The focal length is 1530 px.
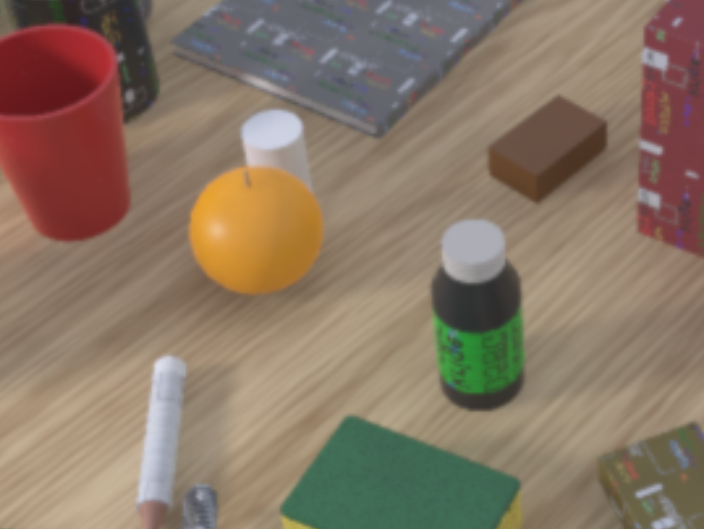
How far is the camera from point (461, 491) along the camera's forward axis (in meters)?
0.719

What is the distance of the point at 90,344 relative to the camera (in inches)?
33.76

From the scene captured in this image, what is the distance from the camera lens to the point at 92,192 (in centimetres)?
88.7

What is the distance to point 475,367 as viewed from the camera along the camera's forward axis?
2.527ft

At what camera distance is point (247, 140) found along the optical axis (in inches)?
34.43

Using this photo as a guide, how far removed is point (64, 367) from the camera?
0.848m
